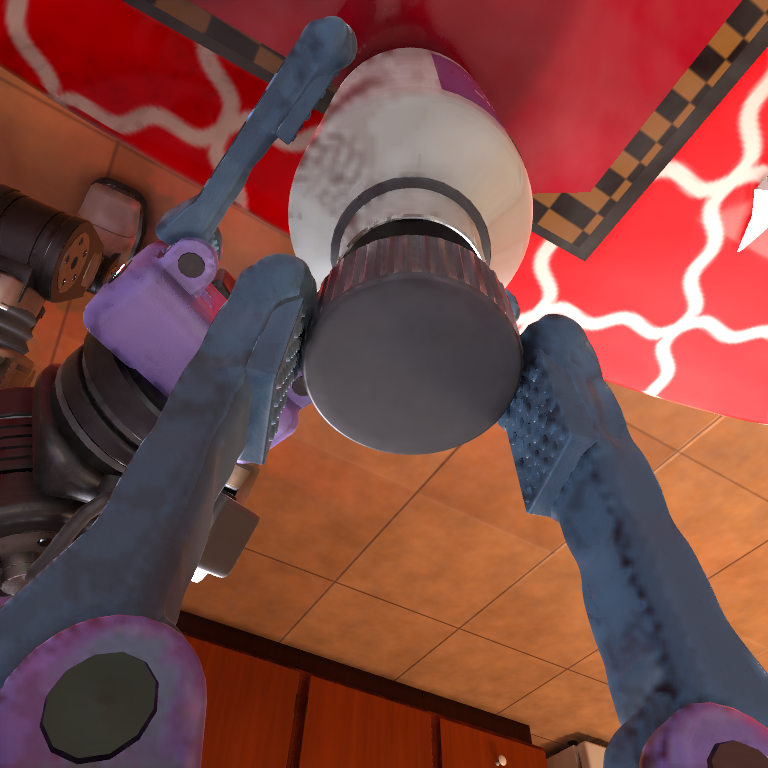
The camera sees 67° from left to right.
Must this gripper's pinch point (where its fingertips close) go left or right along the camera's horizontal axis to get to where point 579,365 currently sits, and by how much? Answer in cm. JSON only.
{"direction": "right", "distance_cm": 3.5}

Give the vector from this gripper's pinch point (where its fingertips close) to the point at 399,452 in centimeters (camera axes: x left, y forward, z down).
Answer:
(0.3, 0.3, 2.6)

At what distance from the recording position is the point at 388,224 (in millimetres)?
302

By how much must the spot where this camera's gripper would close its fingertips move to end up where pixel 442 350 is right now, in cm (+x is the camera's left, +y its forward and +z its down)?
(-0.6, -1.5, 0.2)

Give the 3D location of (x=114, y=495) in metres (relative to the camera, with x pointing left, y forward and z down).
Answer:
(0.034, 0.072, 0.014)

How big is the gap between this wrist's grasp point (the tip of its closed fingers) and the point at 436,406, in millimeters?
17

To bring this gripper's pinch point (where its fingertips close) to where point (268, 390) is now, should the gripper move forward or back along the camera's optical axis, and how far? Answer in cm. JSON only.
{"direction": "back", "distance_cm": 3.7}

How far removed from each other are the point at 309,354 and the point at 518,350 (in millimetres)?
44

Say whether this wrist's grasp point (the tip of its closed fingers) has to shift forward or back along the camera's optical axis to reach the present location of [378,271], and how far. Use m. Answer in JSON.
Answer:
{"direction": "back", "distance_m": 0.021}

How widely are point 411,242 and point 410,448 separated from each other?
0.156 feet

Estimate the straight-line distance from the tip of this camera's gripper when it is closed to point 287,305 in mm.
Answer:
33

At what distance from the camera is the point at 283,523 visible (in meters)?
1.609

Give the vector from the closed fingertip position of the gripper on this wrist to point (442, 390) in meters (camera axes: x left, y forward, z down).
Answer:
(-0.007, -0.008, 0.011)

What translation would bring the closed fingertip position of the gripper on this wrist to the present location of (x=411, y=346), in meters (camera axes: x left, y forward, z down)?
(0.001, -0.015, 0.002)

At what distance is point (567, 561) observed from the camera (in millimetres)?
1672

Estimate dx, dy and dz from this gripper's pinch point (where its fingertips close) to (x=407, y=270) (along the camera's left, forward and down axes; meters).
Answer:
(0.002, -0.023, -0.012)

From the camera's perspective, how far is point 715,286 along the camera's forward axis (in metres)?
0.334

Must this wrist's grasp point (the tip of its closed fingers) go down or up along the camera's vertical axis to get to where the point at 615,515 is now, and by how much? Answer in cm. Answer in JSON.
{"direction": "down", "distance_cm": 3.1}

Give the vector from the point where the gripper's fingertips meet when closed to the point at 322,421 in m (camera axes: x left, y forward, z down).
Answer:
(0.154, 1.253, 0.099)

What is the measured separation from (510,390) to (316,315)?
0.045 meters
